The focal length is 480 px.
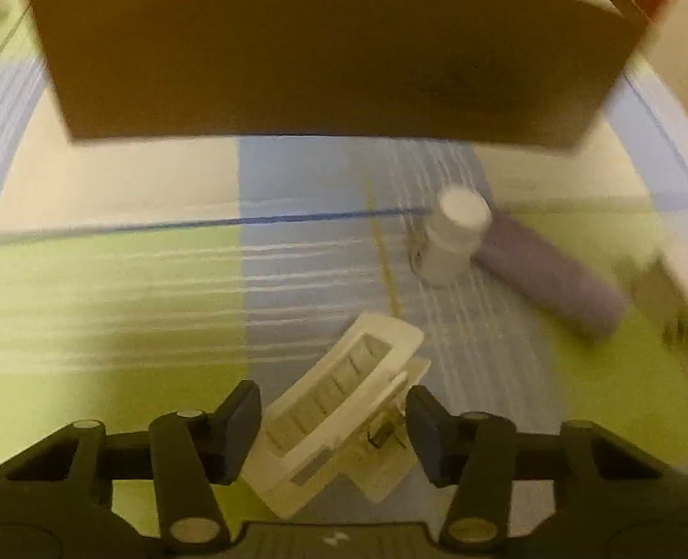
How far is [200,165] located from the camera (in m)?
0.258

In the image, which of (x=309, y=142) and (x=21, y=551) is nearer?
(x=21, y=551)

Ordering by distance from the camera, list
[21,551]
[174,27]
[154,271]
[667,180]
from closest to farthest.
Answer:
[21,551] → [174,27] → [154,271] → [667,180]

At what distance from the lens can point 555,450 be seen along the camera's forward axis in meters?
0.085

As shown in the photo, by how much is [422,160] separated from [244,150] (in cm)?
10.8

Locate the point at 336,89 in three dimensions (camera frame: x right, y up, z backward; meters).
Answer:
(-0.004, 0.100, -0.237)

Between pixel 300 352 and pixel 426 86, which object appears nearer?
pixel 300 352

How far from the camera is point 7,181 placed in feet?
0.768

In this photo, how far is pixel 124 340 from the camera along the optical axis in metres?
0.205

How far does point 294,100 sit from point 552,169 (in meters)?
0.182

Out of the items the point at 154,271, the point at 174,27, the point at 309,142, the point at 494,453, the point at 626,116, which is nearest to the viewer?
the point at 494,453

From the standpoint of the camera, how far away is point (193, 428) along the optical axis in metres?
0.098

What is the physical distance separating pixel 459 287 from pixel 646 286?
0.123 metres

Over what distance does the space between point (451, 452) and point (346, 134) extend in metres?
0.214

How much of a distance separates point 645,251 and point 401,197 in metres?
0.179

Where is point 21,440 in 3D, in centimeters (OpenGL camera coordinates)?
(-14.7, -7.3, -17.1)

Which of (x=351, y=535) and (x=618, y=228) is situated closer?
(x=351, y=535)

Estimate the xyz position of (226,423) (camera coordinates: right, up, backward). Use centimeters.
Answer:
(-2.7, -3.4, -10.6)

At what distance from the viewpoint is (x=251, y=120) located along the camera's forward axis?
251mm

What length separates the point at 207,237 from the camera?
0.238 metres

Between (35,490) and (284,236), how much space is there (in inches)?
7.64

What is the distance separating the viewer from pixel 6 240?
8.54 inches

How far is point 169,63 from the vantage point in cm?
20.6
